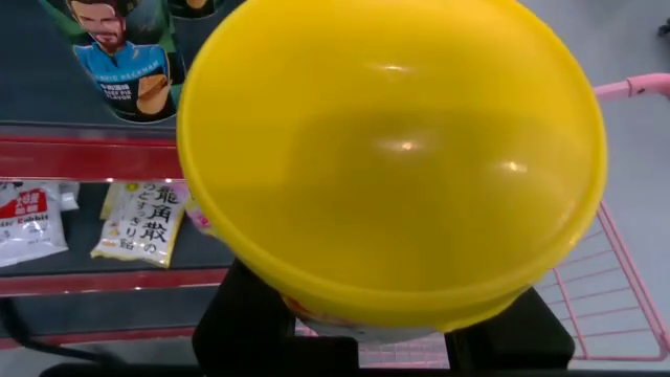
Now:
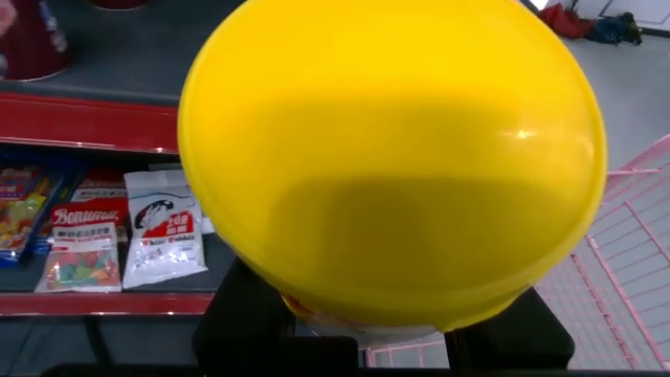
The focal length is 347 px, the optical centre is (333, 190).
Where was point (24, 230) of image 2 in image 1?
out of view
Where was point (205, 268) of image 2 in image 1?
[65, 248]
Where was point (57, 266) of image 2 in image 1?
out of view
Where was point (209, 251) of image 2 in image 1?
[72, 231]
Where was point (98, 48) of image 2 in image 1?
out of view
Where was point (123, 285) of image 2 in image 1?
out of view
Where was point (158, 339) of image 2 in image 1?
[71, 300]
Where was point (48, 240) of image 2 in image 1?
out of view
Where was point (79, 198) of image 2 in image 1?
out of view
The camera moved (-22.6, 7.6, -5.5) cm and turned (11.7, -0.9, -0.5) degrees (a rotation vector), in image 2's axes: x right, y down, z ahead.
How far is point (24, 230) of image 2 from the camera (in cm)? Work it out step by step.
Same point in image 1: out of view, so can't triangulate
Depth: about 60.4 cm
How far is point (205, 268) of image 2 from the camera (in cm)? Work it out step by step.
Same point in image 1: (65, 248)
Lens distortion: small
Corrected for the turn = (65, 248) rotated by (-11.7, 0.9, 0.5) degrees = (58, 321)
Parallax in x = 58 - 205 = -147 px
Pixels from centre = 58 - 333 = -275 px
Depth = (focal length * move right - pixels from centre * move ahead) / parallax = (347 * (-22.6) - (-275) * (-5.5)) / (-147) = (-7842.2 - 1512.5) / (-147) = -9354.7 / (-147) = 63.6 cm
